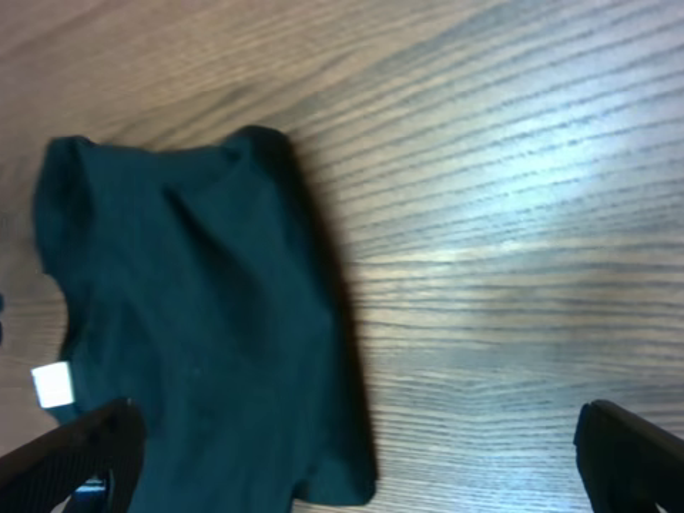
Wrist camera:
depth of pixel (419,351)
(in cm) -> Close to 26.2cm.
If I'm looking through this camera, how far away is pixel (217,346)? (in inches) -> About 11.5in from the camera.
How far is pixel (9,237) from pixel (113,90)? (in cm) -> About 18.0cm.
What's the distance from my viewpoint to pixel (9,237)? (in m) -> Estimated at 0.421m.
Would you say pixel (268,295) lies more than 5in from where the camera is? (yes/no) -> Yes
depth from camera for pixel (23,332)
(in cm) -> I'd estimate 42.3cm.
